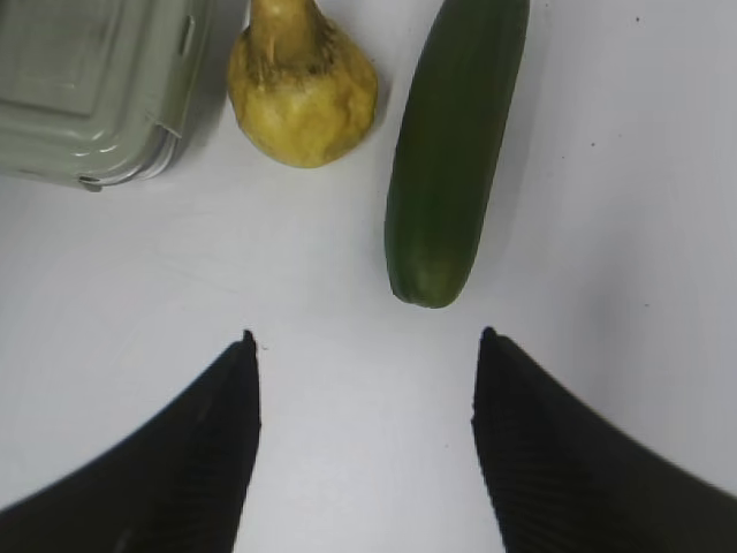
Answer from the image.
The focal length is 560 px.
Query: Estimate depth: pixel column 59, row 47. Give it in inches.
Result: 9.4 in, roughly.
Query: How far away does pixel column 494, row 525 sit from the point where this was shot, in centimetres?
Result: Maybe 26.3 cm.
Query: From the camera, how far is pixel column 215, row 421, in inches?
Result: I'd estimate 3.5 in.
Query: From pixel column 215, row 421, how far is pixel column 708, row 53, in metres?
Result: Roughly 0.298 m.
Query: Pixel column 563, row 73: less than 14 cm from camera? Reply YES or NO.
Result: NO
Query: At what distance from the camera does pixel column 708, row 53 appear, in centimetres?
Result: I'd say 28.0 cm.
